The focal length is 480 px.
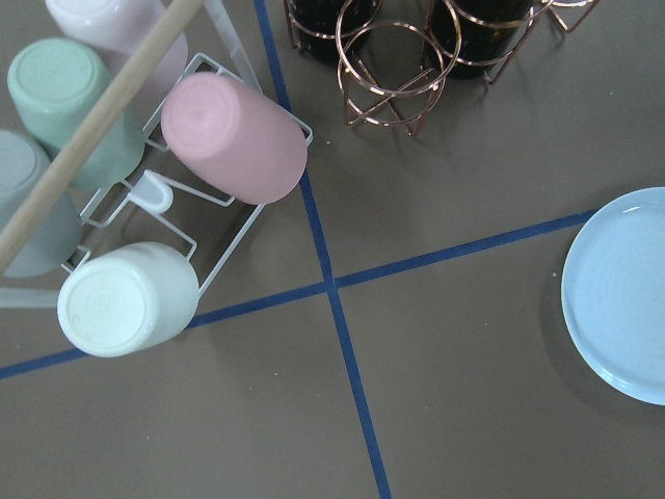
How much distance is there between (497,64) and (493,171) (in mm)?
101

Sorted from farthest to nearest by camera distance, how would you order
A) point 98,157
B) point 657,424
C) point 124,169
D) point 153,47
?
point 657,424 → point 124,169 → point 98,157 → point 153,47

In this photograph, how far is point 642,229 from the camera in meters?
0.435

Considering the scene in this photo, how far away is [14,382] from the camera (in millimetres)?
444

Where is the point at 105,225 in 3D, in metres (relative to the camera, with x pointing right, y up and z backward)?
(-0.211, 0.025, -0.449)

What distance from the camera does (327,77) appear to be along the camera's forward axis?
457 millimetres

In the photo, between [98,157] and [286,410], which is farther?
[286,410]

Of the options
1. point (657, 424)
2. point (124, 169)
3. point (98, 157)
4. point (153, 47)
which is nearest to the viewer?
point (153, 47)

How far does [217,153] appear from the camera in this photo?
29.7cm

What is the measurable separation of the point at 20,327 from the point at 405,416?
36.5 cm

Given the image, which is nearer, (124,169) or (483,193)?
(124,169)

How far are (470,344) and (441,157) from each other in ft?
0.569

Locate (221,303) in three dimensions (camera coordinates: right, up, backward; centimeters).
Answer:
(-10.2, -4.7, -44.4)

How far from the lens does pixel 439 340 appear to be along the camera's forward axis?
436mm

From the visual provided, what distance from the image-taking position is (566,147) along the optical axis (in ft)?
1.466

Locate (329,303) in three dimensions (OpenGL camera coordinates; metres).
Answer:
(-0.002, -0.047, -0.441)

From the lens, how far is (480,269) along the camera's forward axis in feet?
1.444

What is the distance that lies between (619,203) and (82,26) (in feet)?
1.463

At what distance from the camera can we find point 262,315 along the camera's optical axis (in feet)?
1.451

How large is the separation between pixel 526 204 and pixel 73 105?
1.219 ft

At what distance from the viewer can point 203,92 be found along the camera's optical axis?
0.958ft

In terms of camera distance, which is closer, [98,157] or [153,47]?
[153,47]

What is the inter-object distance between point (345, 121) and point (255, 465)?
325mm
